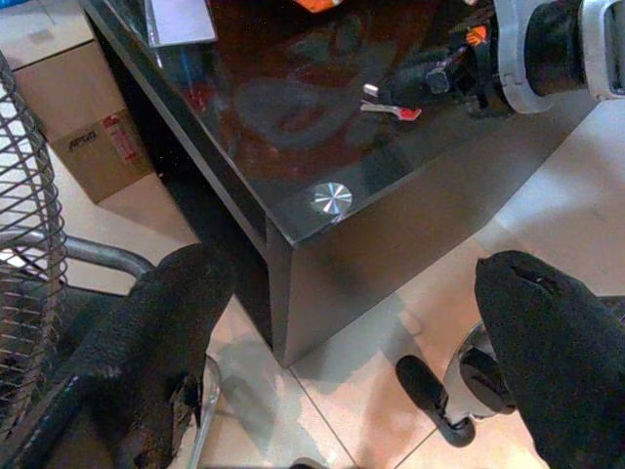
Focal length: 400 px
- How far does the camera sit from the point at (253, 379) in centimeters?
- Around 71.4 cm.
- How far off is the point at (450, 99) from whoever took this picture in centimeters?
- 27.0 cm or so.
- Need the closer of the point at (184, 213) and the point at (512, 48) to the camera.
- Should be the point at (512, 48).
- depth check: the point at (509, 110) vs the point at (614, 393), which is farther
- The point at (509, 110) is more distant.
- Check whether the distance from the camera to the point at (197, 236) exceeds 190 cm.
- no
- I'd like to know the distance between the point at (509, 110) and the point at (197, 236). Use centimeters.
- ~68.8 cm
